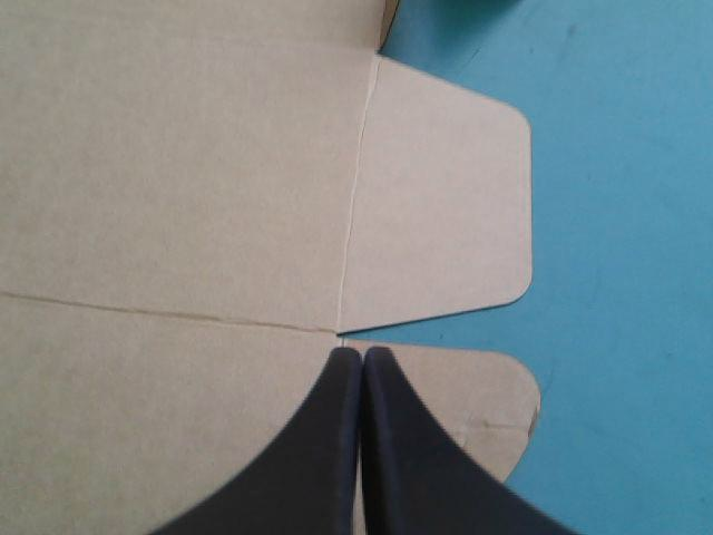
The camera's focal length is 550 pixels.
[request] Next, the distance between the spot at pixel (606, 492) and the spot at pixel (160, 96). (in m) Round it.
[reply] 0.32
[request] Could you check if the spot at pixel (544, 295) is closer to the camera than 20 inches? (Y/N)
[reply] Y
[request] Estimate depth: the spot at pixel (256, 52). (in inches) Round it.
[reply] 14
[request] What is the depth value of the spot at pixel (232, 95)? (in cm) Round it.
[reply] 34
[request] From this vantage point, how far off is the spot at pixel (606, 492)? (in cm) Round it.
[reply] 24
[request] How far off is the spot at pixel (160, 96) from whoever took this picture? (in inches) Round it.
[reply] 13
